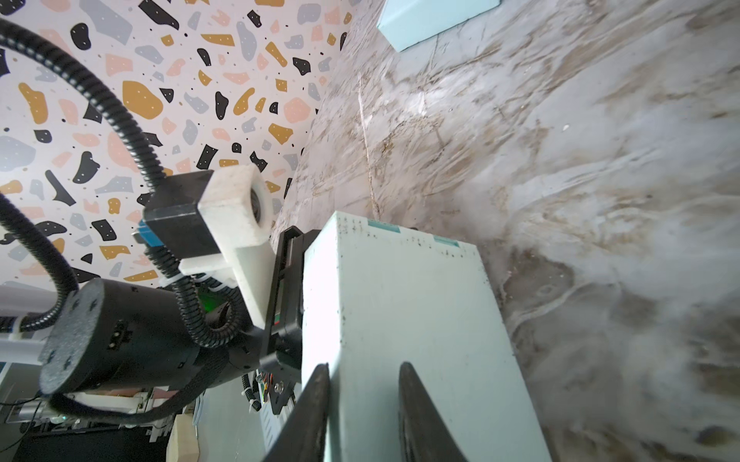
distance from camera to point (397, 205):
26.1cm
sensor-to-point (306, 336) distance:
12.1cm
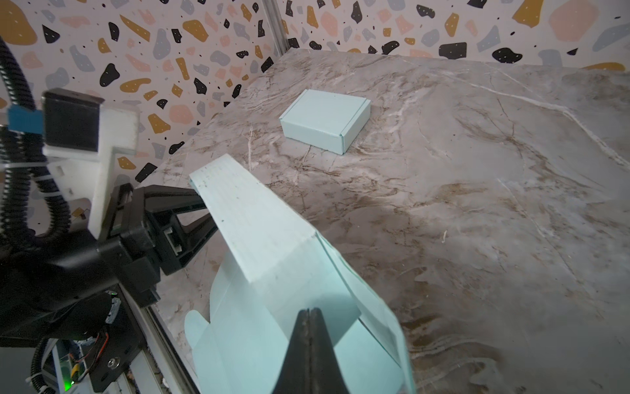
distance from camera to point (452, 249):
27.6cm
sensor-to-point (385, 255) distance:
29.3cm
